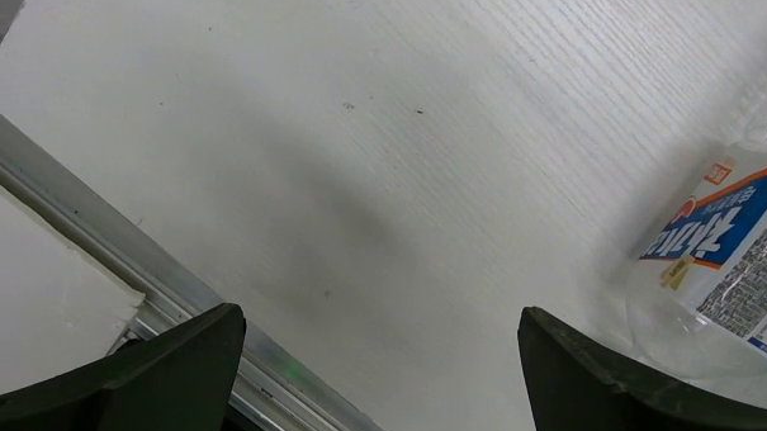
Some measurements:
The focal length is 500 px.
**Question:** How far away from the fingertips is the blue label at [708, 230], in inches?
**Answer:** Measured from the fingertips, the blue label at [708, 230] is 6.2 inches away.

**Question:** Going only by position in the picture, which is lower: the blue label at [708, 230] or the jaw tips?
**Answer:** In the picture, the jaw tips appear lower than the blue label at [708, 230].

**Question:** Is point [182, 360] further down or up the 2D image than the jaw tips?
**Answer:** Point [182, 360] is further down in the 2D image.

